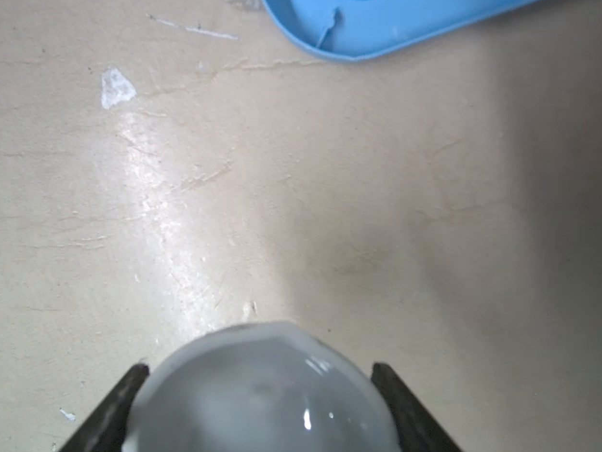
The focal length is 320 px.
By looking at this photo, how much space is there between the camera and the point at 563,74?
0.14 meters

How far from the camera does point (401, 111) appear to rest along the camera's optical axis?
0.463ft

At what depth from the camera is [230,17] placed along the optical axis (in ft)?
0.43

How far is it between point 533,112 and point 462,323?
8.9 centimetres

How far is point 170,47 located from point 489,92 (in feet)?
0.45

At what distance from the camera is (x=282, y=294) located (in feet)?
0.52

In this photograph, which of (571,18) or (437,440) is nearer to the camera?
(437,440)

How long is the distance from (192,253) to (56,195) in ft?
0.24

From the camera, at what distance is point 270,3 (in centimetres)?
11.9

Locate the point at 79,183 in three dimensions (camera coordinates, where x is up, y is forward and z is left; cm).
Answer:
(2.0, 14.6, 10.9)

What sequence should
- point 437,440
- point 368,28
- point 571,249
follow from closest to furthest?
point 437,440 < point 368,28 < point 571,249

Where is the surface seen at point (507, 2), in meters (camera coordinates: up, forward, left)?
(0.078, 0.126, -0.075)

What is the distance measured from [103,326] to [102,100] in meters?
0.11

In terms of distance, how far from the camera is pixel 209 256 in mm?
154

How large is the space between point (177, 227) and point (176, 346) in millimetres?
58

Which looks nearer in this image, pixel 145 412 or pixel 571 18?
pixel 145 412

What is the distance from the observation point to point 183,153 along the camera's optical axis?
0.14 meters

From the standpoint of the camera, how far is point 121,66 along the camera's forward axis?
0.442 feet

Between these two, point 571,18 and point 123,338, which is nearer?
point 571,18

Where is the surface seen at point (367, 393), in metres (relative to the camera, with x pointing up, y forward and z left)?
(-0.038, 0.085, -0.016)

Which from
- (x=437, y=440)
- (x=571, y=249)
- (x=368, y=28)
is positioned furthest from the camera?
(x=571, y=249)

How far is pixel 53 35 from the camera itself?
131 millimetres

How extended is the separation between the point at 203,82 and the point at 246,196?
0.168ft
